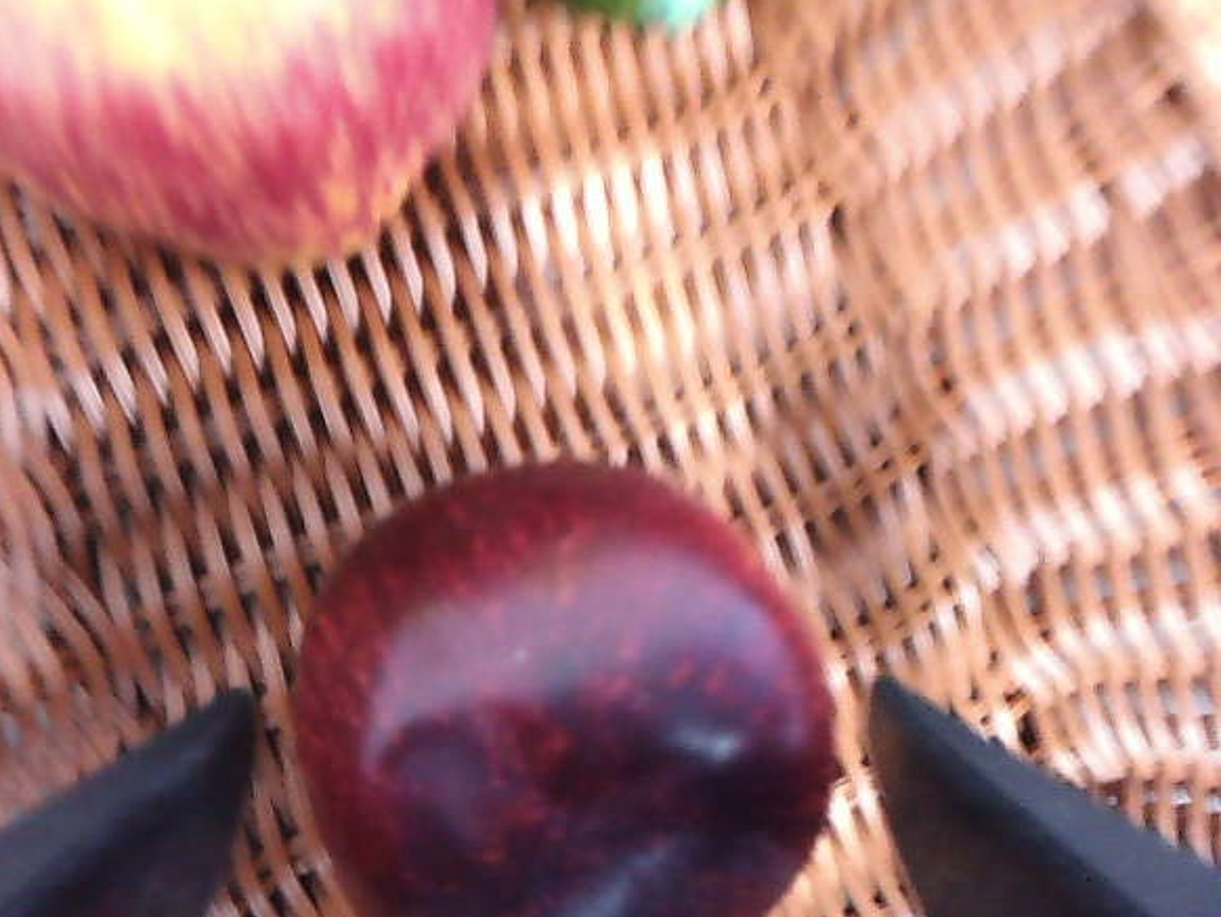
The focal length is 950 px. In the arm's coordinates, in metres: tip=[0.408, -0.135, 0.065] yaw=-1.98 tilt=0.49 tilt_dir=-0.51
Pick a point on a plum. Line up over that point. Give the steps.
Plum: pixel (567, 720)
Spot straight below the gripper: (573, 709)
Offset right in the image: about -0.002 m
Offset up in the image: about 0.002 m
Image right, in the arm's axes = (cos(yaw), sin(yaw)) = (cos(-1.98), sin(-1.98)) = (-0.398, -0.917)
Image up, in the arm's axes = (-sin(yaw), cos(yaw)) = (0.917, -0.398)
Move = offset right * image right + offset up * image up = -0.002 * (-0.398, -0.917) + 0.002 * (0.917, -0.398) = (0.003, 0.001) m
Goal = tip + move = (0.408, -0.135) + (0.003, 0.001) = (0.411, -0.134) m
Length of the move = sqrt(0.003^2 + 0.001^2) = 0.003 m
Lined up to begin with (within 0.02 m)? 0.003 < 0.02, so yes
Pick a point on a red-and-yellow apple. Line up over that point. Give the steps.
Red-and-yellow apple: pixel (191, 101)
Spot straight below the gripper: (573, 709)
Offset right in the image: about -0.039 m
Offset up in the image: about 0.063 m
Image right, in the arm's axes = (cos(yaw), sin(yaw)) = (cos(-1.98), sin(-1.98)) = (-0.398, -0.917)
Image up, in the arm's axes = (-sin(yaw), cos(yaw)) = (0.917, -0.398)
Move = offset right * image right + offset up * image up = -0.039 * (-0.398, -0.917) + 0.063 * (0.917, -0.398) = (0.073, 0.011) m
Goal = tip + move = (0.408, -0.135) + (0.073, 0.011) = (0.481, -0.124) m
Length of the move = sqrt(0.073^2 + 0.011^2) = 0.074 m
Lined up to begin with (within 0.02 m)? 0.074 >= 0.02, so no
